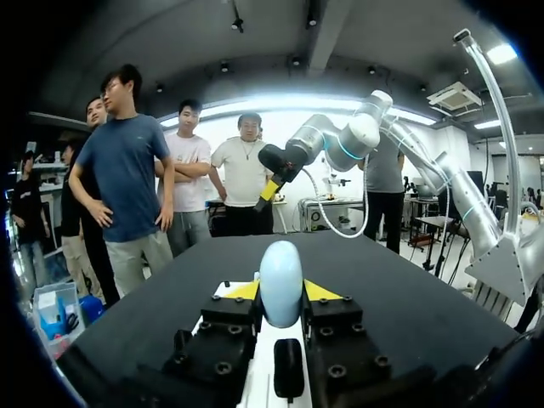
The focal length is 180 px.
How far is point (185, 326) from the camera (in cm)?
21.3
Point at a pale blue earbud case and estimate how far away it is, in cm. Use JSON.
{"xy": [280, 290], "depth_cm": 9.0}
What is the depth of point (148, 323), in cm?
19.7
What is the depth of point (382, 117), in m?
0.491
